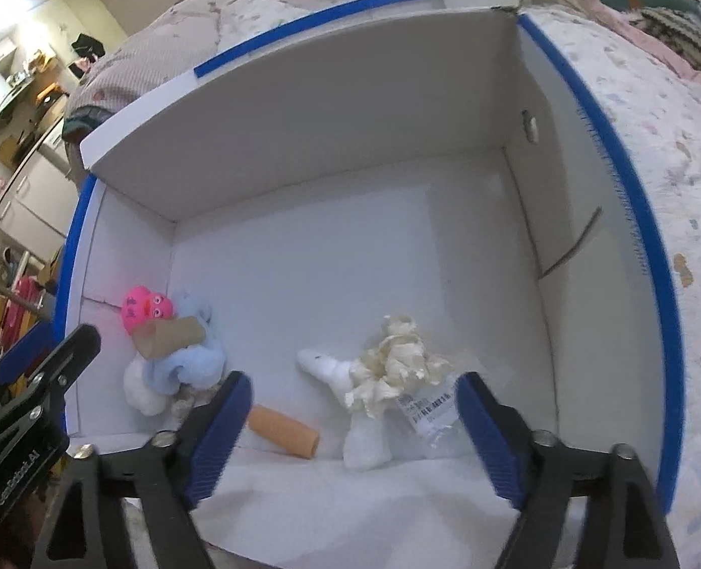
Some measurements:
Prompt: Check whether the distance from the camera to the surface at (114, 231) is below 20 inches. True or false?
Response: True.

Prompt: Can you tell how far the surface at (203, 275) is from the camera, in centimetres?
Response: Looks like 26.0 centimetres.

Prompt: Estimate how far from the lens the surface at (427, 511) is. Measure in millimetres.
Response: Estimated at 101 millimetres.

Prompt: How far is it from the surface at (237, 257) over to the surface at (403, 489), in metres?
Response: 0.214 metres or so.

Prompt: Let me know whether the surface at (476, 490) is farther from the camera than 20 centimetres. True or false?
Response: False.

